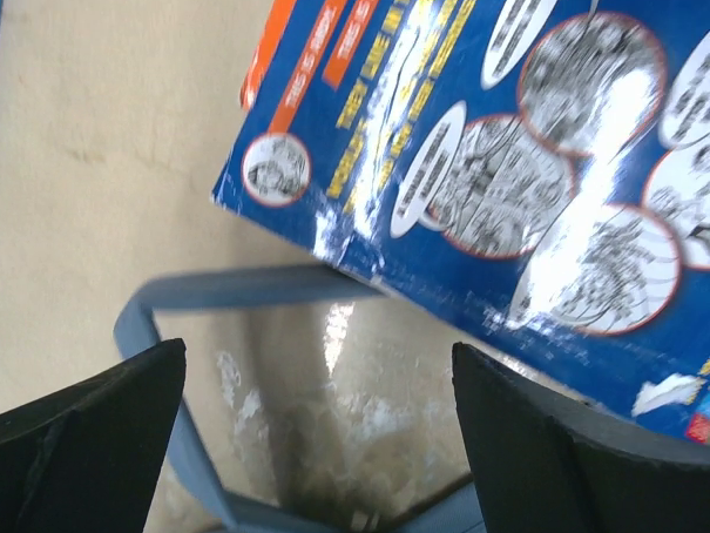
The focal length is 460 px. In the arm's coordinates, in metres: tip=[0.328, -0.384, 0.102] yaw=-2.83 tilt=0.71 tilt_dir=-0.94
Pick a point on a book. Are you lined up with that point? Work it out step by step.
Book: pixel (489, 155)
Where the gripper would land if lowered straight down: (367, 297)
Gap right in the image ~ 0.051 m
Gap up in the image ~ 0.062 m
Image right, in the arm's axes = (cos(yaw), sin(yaw)) = (cos(-2.83), sin(-2.83)) = (-0.952, -0.307)
Image up, in the arm's axes = (-sin(yaw), cos(yaw)) = (0.307, -0.952)
Move = gap right * image right + gap up * image up = 0.051 * (-0.952, -0.307) + 0.062 * (0.307, -0.952) = (-0.030, -0.075) m
Goal = tip + move = (0.328, -0.384) + (-0.030, -0.075) = (0.298, -0.459) m
Length of the move = sqrt((-0.030)**2 + (-0.075)**2) = 0.081 m
Lined up (within 0.02 m)? 0.081 >= 0.02, so no
